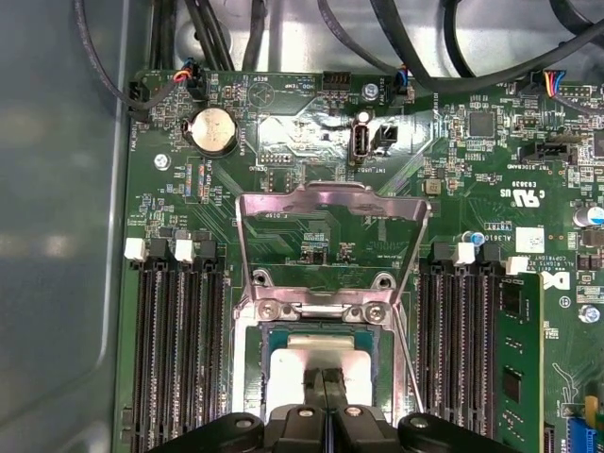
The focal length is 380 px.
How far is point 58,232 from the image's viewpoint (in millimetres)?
129

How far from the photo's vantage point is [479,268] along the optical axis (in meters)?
0.157

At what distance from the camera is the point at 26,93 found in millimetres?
112

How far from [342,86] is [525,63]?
8.1 centimetres

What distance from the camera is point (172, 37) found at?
191mm

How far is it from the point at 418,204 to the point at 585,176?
11.0cm

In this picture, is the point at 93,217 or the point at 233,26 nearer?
the point at 93,217

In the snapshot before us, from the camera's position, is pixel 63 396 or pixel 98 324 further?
pixel 98 324

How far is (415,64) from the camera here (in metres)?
0.145

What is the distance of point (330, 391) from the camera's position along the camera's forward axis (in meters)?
0.132

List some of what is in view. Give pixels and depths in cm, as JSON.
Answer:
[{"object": "green stick", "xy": [518, 350], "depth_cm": 14.5}, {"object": "cpu", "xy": [288, 362], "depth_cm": 15.8}, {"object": "motherboard socket", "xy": [266, 345], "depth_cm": 16.2}]

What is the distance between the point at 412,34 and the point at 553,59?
6.5 centimetres

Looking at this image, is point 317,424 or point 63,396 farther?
point 63,396

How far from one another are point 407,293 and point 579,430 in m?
0.092

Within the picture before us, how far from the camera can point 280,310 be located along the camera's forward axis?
0.162 meters

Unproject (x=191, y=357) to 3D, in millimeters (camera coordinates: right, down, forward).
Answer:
(-48, 56, 165)

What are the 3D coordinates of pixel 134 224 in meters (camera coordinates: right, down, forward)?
(-0.075, -0.003, 0.170)

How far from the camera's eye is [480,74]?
18.7cm
